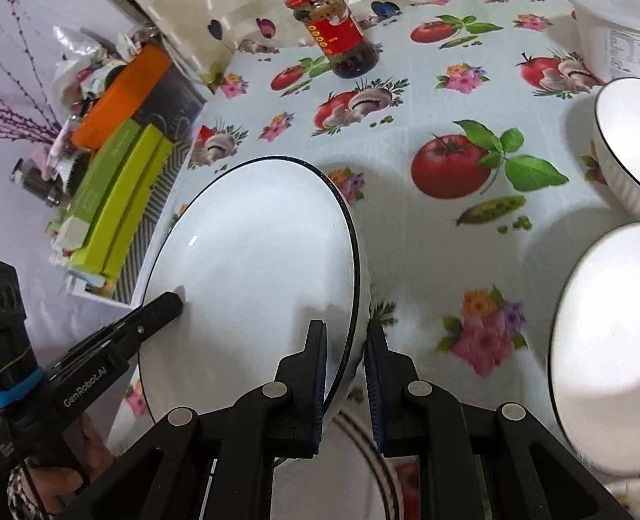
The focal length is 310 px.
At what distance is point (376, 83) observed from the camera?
12.57 inches

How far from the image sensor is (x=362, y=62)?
32.9 cm

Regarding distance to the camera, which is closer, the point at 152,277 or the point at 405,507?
the point at 405,507

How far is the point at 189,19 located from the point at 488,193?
523 millimetres

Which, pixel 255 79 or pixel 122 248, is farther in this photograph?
pixel 255 79

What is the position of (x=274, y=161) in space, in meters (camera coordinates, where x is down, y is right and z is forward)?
(-0.055, -0.026, 0.165)

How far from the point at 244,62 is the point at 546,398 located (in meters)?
0.627

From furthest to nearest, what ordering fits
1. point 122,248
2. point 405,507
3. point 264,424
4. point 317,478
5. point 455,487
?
point 122,248 → point 317,478 → point 405,507 → point 264,424 → point 455,487

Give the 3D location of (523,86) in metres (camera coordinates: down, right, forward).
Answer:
(-0.167, 0.194, 0.213)

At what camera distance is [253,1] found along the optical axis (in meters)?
0.375

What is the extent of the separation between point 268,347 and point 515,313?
0.494ft

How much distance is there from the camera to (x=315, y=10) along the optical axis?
0.862ft

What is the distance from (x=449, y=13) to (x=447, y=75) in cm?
17.7

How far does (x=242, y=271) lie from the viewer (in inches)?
7.14

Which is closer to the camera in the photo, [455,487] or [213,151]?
[455,487]

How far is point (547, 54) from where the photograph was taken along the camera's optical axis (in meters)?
0.207

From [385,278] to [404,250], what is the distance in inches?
1.03

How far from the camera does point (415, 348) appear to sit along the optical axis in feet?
0.626

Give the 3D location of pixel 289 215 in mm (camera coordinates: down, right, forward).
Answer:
(-25, -17, 168)

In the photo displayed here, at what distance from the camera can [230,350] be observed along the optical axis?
0.169 metres

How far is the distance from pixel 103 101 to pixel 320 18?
428mm

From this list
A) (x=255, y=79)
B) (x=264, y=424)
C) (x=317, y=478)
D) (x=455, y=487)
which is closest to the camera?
(x=455, y=487)

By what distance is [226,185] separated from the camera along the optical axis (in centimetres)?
18.7
